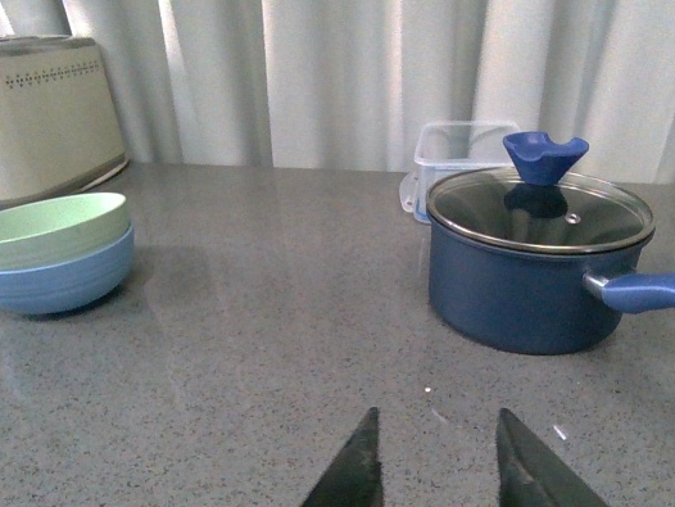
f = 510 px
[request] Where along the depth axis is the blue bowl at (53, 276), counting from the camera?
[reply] About 38.4cm.
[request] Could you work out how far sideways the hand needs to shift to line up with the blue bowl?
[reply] About 26.1cm left, I think.
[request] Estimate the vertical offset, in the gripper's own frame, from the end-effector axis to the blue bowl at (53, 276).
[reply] Move the gripper 10.3cm down.
